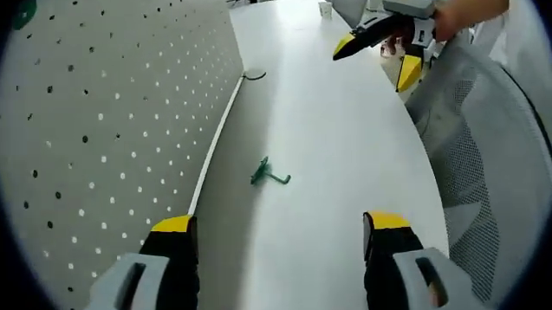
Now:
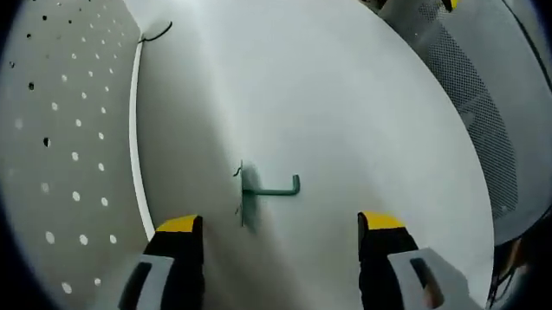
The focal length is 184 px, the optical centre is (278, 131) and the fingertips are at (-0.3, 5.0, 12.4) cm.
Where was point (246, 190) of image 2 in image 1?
[261, 169]
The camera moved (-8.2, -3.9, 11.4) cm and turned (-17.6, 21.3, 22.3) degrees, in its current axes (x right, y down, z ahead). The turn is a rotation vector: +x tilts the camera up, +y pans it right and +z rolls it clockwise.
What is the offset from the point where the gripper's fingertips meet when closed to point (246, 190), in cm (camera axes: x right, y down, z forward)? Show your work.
In image 1: (261, 169)
Lens distortion: small
Without the rotation = (261, 169) rotated by (17.6, -21.3, -22.3) degrees = (195, 132)
Parallax in y = 132 - 190 = -58 px
Pixels from centre = 132 - 131 = 1 px
Depth = (focal length * move down - pixels from centre * move ahead) / parallax = (184 * (-3.9) - 1 * 11.4) / (-58) = (-717.6 - 11.4) / (-58) = -729 / (-58) = 12.6 cm
Right of the camera: about -2.4 cm
Down from the camera: about 4.2 cm
From the fingertips = (right, down, depth) - fingertips = (-2.4, 4.2, 12.6) - (-0.3, 5.0, 12.4) = (-2.1, -0.8, 0.2) cm
If I closed now, would that point be between the fingertips? maybe
